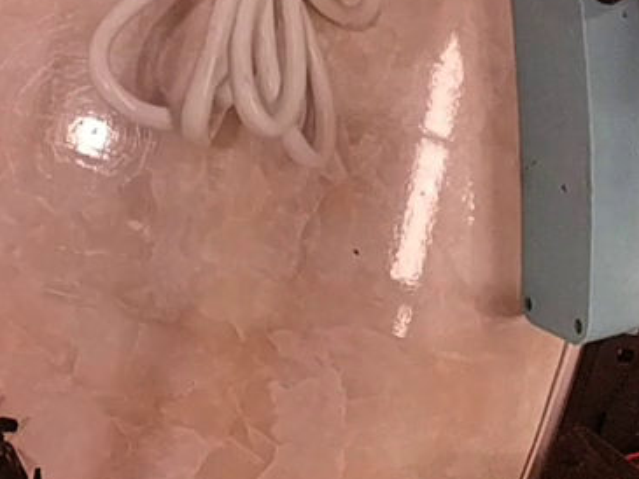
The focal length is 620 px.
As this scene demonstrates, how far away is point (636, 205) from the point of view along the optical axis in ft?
0.661

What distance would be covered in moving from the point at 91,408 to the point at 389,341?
0.121 m

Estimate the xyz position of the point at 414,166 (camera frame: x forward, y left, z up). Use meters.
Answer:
(0.236, -0.037, 0.028)

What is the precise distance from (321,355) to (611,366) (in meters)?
0.134

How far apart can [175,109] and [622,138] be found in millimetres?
160

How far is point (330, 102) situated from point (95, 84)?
0.279ft

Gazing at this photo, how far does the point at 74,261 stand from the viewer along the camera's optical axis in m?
0.219

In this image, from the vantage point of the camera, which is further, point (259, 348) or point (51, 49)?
point (259, 348)

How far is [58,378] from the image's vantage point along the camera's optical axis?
0.224m

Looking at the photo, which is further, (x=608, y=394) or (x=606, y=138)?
(x=608, y=394)

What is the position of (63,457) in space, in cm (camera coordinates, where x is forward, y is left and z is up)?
(22.9, 10.2, -9.2)

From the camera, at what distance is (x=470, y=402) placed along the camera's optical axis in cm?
25.5

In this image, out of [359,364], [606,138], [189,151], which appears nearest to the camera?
[606,138]

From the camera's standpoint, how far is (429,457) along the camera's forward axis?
0.256m

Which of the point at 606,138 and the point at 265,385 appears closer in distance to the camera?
the point at 606,138

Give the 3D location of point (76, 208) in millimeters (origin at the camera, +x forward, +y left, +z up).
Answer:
(216, 90, 10)

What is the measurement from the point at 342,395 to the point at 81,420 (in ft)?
0.343

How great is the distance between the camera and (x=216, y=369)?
23.4cm

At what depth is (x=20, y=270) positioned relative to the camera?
0.707 ft

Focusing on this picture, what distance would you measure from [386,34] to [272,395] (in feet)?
0.484

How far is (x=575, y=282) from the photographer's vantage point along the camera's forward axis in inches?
8.29

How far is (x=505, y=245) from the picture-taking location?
24.7 cm

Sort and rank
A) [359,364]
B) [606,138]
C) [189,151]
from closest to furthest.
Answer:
[606,138], [189,151], [359,364]
